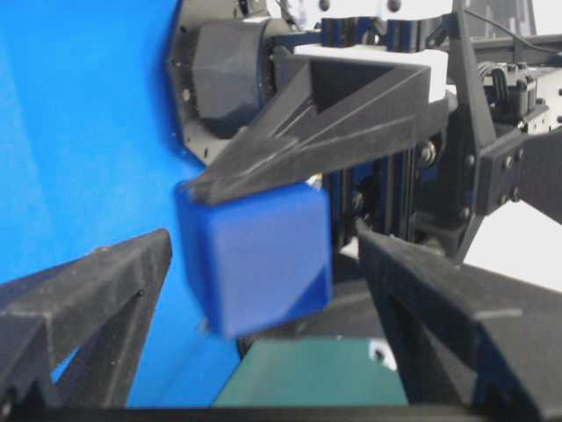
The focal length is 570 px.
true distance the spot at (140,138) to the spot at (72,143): 87 millimeters
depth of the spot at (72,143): 440 millimeters
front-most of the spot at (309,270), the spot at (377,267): the spot at (377,267)
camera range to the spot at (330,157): 178 millimeters
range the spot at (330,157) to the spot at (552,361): 109 millimeters
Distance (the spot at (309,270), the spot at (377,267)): 35 millimeters
